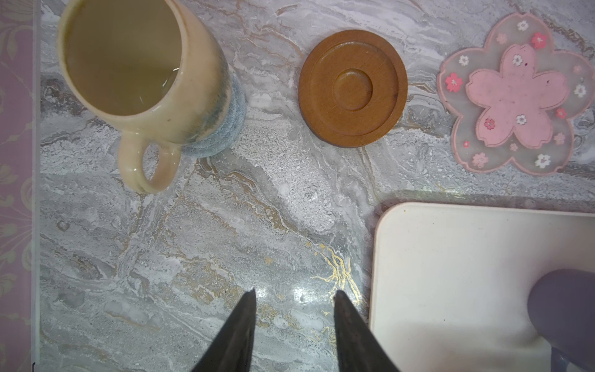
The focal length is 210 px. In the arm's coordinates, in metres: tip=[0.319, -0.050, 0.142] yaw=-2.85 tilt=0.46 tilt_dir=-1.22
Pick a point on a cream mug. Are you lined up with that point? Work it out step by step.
Cream mug: at (143, 64)
Spot straight below the gripper: (296, 231)
Gap right in the image ≈ -0.133 m
Gap up in the image ≈ 0.148 m
Image right, in the arm's axes = (cos(yaw), sin(yaw)) = (cos(-2.85), sin(-2.85)) = (-0.958, -0.287)
Image up, in the arm's axes = (-sin(yaw), cos(yaw)) = (0.287, -0.958)
Move = gap right × image right + gap up × image up = -0.133 × (-0.958, -0.287) + 0.148 × (0.287, -0.958) = (0.170, -0.104) m
Goal = tip + move = (0.319, -0.050) + (0.170, -0.104) = (0.489, -0.154) m
Distance to move = √(0.170² + (-0.104)²) = 0.199 m
Lined up (within 0.02 m)? 0.199 ≥ 0.02, so no
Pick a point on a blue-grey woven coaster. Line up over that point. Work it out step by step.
Blue-grey woven coaster: at (222, 138)
Spot straight below the gripper: (296, 231)
Gap right in the image ≈ -0.078 m
Gap up in the image ≈ 0.093 m
Image right, in the arm's axes = (cos(yaw), sin(yaw)) = (cos(-2.85), sin(-2.85)) = (-0.958, -0.287)
Image up, in the arm's axes = (-sin(yaw), cos(yaw)) = (0.287, -0.958)
Move = gap right × image right + gap up × image up = -0.078 × (-0.958, -0.287) + 0.093 × (0.287, -0.958) = (0.101, -0.067) m
Goal = tip + move = (0.319, -0.050) + (0.101, -0.067) = (0.420, -0.117) m
Distance to move = √(0.101² + (-0.067)²) = 0.121 m
Already lined up (within 0.02 m)? 0.121 ≥ 0.02, so no
